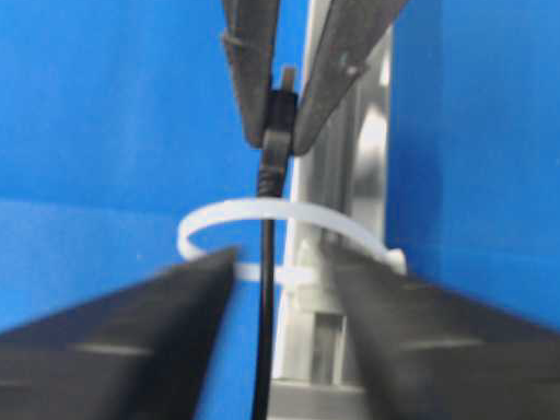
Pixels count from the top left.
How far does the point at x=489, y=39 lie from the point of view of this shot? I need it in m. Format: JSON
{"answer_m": 0.279}
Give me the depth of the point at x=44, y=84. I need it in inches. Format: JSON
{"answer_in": 10.7}
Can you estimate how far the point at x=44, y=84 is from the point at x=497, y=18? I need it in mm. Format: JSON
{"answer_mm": 178}
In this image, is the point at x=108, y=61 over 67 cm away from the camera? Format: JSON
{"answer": false}
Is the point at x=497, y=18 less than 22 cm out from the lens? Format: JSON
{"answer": false}
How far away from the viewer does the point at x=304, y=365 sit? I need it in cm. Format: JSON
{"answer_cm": 19.5}
